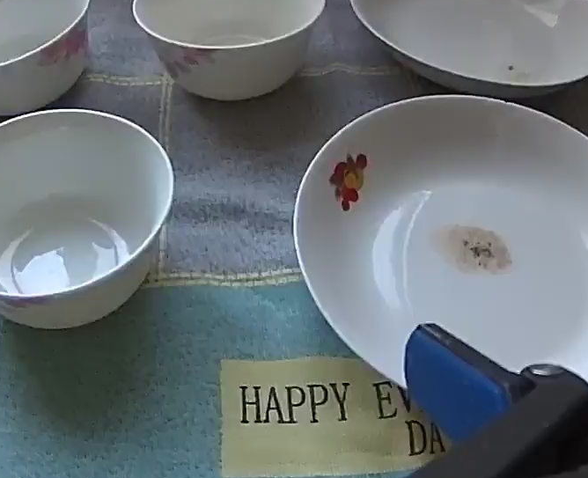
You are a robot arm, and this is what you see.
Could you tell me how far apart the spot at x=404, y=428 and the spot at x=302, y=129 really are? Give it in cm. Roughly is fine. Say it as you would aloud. nineteen centimetres
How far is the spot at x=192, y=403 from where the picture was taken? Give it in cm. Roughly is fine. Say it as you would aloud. twenty-six centimetres
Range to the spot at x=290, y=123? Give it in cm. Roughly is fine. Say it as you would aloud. thirty-eight centimetres
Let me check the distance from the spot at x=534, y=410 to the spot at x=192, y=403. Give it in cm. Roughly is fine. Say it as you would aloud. twenty centimetres
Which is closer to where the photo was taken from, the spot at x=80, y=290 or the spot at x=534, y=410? the spot at x=534, y=410
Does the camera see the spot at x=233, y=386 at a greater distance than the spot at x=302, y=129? no
